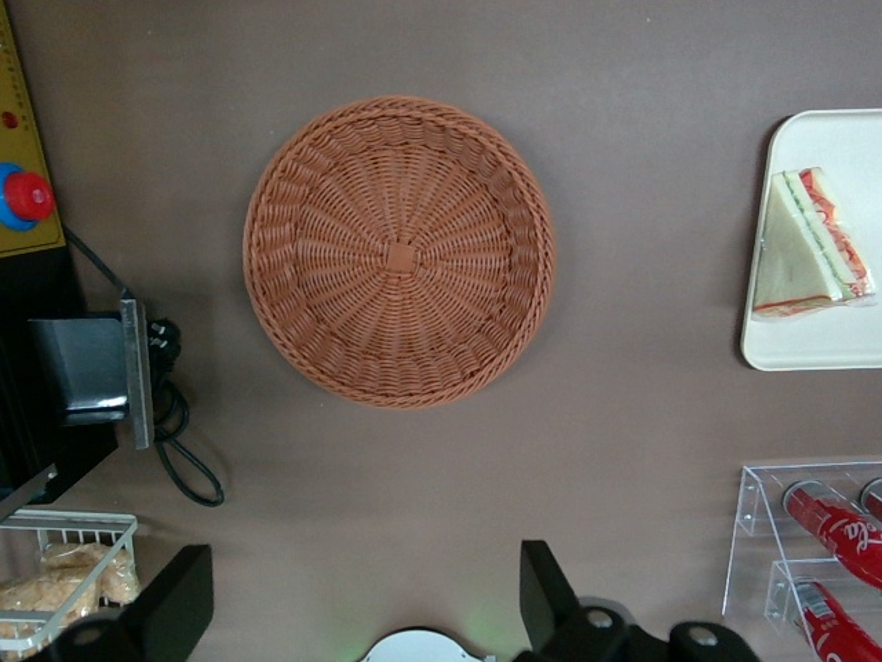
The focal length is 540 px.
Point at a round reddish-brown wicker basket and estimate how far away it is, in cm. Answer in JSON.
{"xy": [400, 251], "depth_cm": 54.0}
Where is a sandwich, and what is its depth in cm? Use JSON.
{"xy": [811, 247], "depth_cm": 48.3}
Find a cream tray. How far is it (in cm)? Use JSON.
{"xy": [772, 345], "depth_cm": 58.2}
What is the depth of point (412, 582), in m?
0.672
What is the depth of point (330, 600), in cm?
68.0
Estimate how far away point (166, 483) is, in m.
0.632
